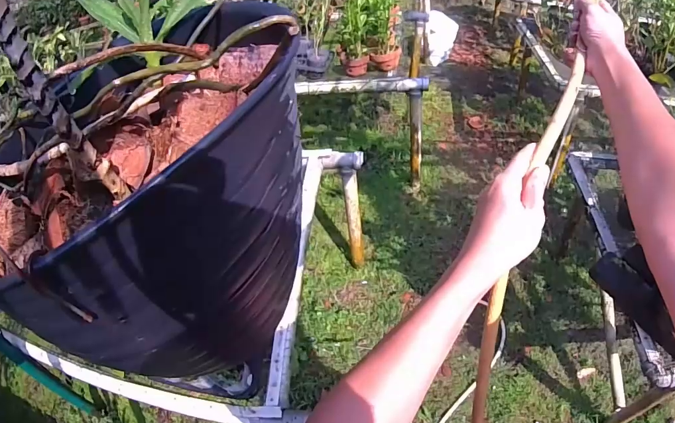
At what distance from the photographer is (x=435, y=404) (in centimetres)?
136.6

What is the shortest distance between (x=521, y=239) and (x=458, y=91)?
95.41 inches

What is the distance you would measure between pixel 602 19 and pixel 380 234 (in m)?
1.574

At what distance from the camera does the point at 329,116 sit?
2.503 meters

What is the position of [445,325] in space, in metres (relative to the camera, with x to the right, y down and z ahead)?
(0.088, 0.099, 0.334)

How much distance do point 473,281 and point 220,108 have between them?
264 millimetres

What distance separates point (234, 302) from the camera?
0.935 feet

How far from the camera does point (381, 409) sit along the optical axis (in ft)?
1.031

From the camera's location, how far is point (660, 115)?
0.306 m

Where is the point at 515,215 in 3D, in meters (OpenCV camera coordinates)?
(0.161, 0.005, 0.348)

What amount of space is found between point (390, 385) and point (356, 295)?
4.708 ft

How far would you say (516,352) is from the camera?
1.435 m

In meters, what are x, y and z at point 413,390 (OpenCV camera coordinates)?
(0.056, 0.154, 0.323)

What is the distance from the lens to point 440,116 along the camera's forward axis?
241.0 cm

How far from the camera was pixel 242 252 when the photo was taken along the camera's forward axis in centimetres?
27.1

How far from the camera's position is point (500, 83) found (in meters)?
2.566
